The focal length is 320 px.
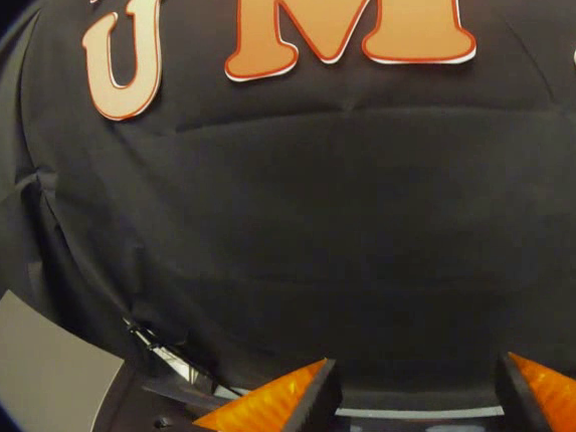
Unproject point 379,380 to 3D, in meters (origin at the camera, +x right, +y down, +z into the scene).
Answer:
(0.211, 0.519, 0.760)

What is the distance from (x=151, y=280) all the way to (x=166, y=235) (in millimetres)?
224

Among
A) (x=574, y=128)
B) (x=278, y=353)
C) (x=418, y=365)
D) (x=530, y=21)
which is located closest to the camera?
(x=530, y=21)

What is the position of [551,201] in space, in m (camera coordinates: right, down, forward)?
(0.437, -0.035, 0.415)

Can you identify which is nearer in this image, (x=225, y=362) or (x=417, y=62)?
(x=417, y=62)

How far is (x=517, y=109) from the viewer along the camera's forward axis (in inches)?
14.83

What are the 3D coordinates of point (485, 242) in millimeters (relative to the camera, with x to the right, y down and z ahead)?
(345, 54, 495)

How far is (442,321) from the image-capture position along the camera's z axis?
60.4 cm

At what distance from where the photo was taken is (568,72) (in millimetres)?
309

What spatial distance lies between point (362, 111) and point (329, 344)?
2.006ft

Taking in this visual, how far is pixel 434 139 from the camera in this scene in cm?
45.2

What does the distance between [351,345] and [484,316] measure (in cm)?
32.7

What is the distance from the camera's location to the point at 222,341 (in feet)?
2.937

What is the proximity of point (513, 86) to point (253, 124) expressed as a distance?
1.400ft

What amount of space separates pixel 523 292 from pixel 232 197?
0.626 metres

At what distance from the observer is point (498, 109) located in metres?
0.390

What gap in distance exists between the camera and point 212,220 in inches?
26.72

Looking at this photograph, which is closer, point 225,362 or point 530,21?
point 530,21

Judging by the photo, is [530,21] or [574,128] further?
[574,128]

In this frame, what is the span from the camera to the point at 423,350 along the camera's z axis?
25.94 inches

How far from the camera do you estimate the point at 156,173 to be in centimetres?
67.3

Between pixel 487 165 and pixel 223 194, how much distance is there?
0.484 m

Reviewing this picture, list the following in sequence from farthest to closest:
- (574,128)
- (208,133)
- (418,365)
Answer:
(418,365) → (208,133) → (574,128)
